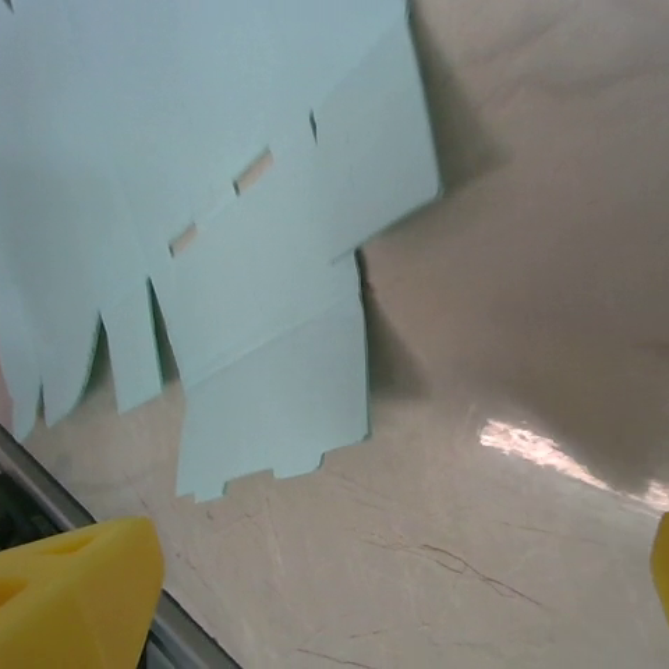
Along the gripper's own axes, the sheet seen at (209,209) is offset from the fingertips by 63mm to the left, 31mm up and 110mm forward.
